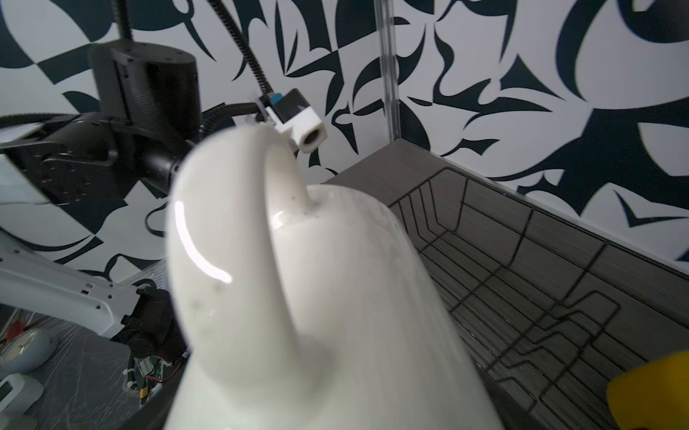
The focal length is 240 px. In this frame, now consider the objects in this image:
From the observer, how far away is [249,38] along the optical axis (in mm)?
554

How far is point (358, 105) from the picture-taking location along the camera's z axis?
76.1 centimetres

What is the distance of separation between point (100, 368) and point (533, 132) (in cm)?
98.9

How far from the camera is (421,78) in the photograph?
65.7cm

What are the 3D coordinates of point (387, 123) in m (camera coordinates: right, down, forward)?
(0.204, -0.305, 0.838)

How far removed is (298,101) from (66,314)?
0.423m

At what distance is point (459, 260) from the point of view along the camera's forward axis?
456 mm

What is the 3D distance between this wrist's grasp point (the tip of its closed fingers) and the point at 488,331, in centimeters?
38.2

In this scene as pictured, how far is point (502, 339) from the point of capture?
1.125 ft

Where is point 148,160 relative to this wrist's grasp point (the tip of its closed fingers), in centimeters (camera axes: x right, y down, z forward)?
(-16.1, -9.8, 12.3)

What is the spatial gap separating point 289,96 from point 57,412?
70.0 cm

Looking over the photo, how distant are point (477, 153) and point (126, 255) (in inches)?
38.06

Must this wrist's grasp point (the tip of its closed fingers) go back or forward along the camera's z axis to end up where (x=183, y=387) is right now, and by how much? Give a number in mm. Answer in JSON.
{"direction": "back", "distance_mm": 31}

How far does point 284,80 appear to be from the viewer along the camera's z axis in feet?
2.070

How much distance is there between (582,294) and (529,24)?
421mm

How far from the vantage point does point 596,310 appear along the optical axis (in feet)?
1.141

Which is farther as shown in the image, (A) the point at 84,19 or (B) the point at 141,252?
(B) the point at 141,252

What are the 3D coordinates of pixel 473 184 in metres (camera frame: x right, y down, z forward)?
(0.349, -0.075, 0.580)

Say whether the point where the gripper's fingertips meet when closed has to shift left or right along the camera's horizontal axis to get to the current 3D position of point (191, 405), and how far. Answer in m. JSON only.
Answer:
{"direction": "left", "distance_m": 0.029}

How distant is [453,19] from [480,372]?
0.654 meters

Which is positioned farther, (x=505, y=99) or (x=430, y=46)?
(x=430, y=46)

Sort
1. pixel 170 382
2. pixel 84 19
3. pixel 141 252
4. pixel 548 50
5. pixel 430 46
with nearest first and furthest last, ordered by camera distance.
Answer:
pixel 170 382
pixel 548 50
pixel 84 19
pixel 430 46
pixel 141 252

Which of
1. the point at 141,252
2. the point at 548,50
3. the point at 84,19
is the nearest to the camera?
the point at 548,50

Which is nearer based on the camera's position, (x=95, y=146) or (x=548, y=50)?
(x=95, y=146)

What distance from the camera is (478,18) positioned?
0.470m

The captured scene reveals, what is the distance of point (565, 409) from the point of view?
0.951 feet

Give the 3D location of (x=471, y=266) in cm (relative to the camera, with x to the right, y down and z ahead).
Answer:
(26.3, 8.6, 44.2)
